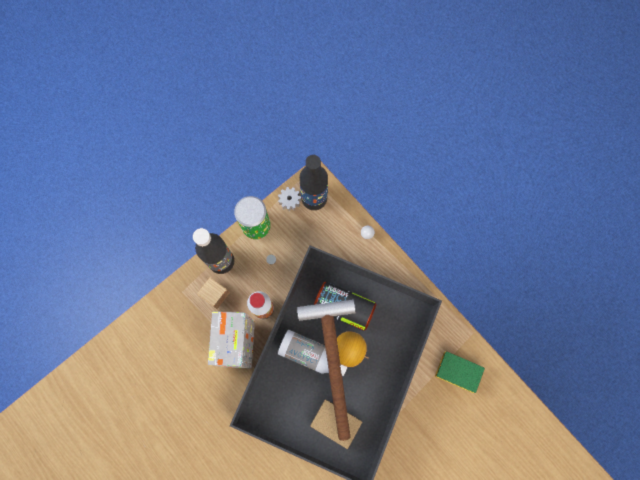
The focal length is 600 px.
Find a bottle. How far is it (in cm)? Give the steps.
Pixel: (213, 251)
Edges: (202, 260), (223, 240)
Apparent size = sqrt((223 - 202)^2 + (260 - 240)^2) = 29 px
True size ≈ 5.7 cm
Distance = focal length * true size / apparent size = 600 * 5.7 / 29 = 117.9 cm
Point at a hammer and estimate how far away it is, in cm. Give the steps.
Pixel: (332, 355)
Edges: (325, 303), (343, 440)
Apparent size = sqrt((343 - 325)^2 + (440 - 303)^2) = 138 px
True size ≈ 28.4 cm
Distance = focal length * true size / apparent size = 600 * 28.4 / 138 = 123.5 cm
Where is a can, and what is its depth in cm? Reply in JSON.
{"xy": [343, 294], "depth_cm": 125.9}
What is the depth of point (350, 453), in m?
1.24
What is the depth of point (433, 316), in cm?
124.6
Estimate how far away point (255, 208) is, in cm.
124.2
